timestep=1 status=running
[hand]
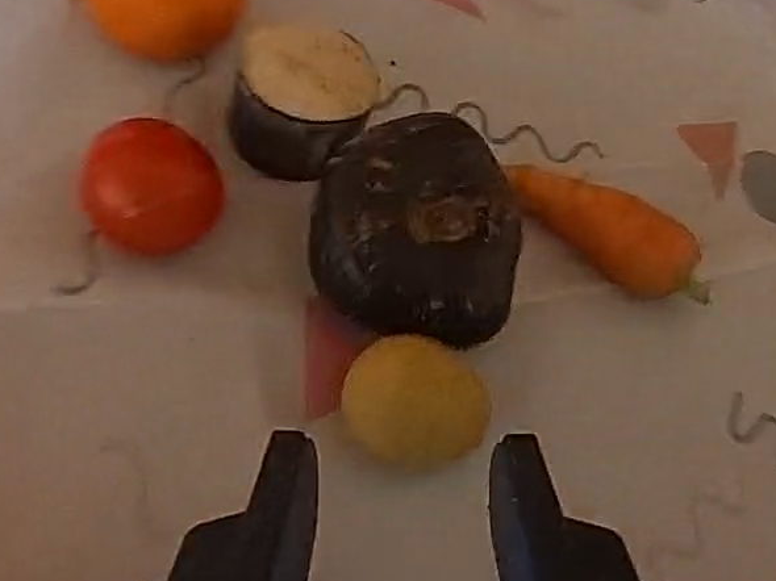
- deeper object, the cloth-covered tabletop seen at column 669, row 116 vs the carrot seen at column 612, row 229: cloth-covered tabletop
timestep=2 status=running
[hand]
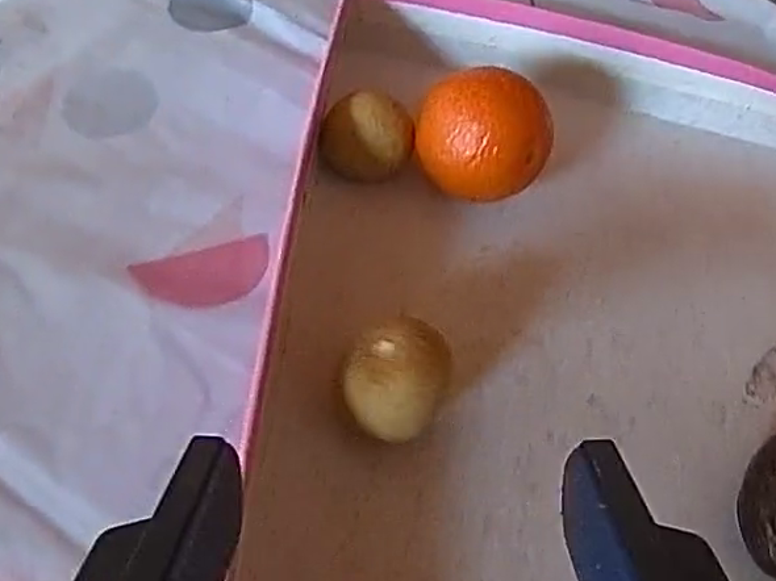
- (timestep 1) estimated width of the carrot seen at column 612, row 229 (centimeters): 2.0
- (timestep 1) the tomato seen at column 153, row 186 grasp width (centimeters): 2.9
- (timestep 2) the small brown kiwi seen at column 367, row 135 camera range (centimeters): 21.9
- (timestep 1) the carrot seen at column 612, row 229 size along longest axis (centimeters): 5.2
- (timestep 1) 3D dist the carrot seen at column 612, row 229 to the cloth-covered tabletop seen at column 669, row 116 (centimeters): 6.6
